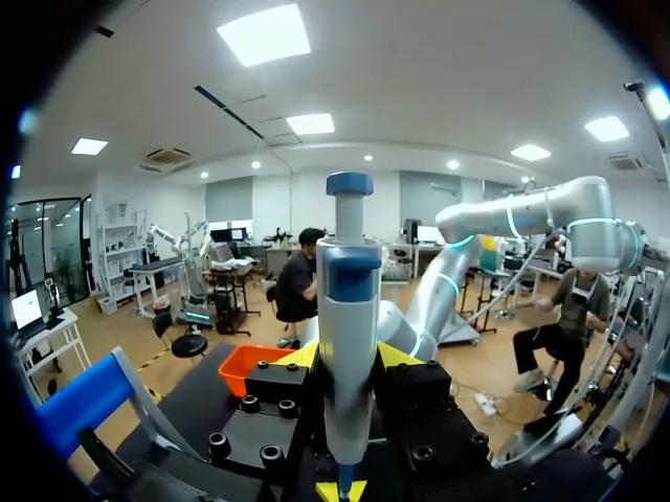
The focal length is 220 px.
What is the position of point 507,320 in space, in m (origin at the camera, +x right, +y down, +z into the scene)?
(2.220, 0.810, 2.407)

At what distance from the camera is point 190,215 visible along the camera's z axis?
2.469 m

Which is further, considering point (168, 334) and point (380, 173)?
point (380, 173)

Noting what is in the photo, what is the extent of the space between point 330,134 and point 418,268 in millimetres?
3626

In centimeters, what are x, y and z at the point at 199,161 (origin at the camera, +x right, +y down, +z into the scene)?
(-288.9, -198.0, 335.3)

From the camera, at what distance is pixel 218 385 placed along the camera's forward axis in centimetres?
48.6

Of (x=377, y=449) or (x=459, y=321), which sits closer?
(x=377, y=449)

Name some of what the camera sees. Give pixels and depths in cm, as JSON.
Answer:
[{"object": "pipette", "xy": [348, 315], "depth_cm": 7.6}]

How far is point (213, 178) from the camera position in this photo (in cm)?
462.3

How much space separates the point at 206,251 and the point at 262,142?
201.7 cm

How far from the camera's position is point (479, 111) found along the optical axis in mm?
1870

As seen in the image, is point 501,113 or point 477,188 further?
point 477,188

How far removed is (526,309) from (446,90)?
10.975 feet

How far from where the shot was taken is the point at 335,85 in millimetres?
1735

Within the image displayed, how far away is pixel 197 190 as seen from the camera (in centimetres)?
500.2

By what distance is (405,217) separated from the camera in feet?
17.239

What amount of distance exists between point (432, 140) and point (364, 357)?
3977mm

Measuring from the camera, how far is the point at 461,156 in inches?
138.31
